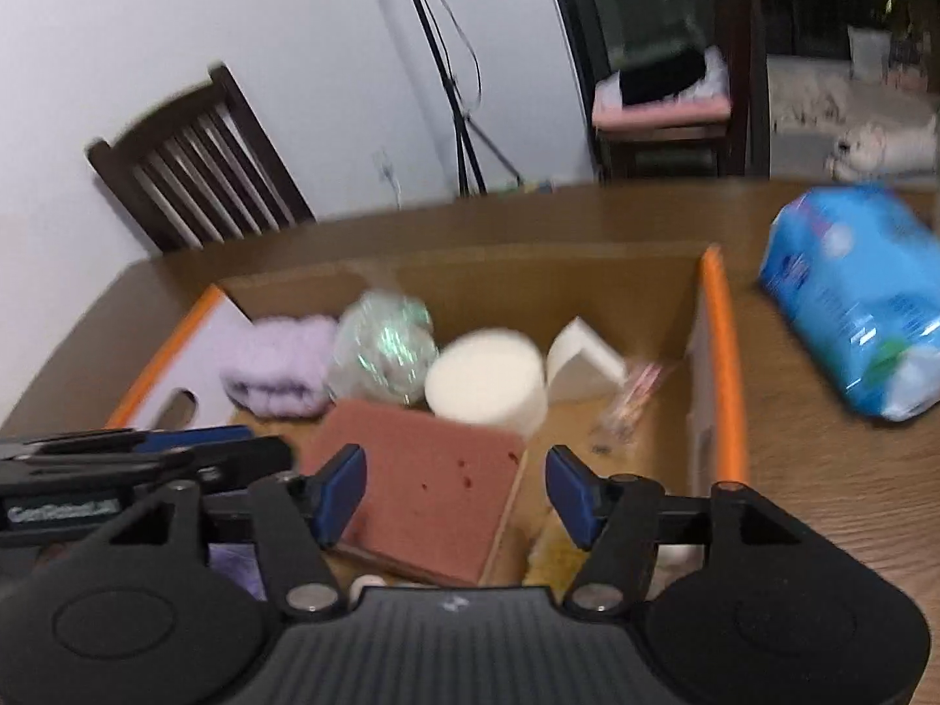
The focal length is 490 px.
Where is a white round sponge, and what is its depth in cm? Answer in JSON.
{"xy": [489, 386], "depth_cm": 23.1}
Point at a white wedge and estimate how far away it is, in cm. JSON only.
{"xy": [580, 360], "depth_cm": 22.5}
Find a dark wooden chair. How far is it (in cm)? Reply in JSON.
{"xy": [195, 183], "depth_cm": 81.2}
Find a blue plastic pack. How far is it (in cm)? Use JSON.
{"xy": [874, 301], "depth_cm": 16.7}
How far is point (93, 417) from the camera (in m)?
0.40
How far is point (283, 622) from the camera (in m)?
0.05
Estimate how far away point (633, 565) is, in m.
0.07
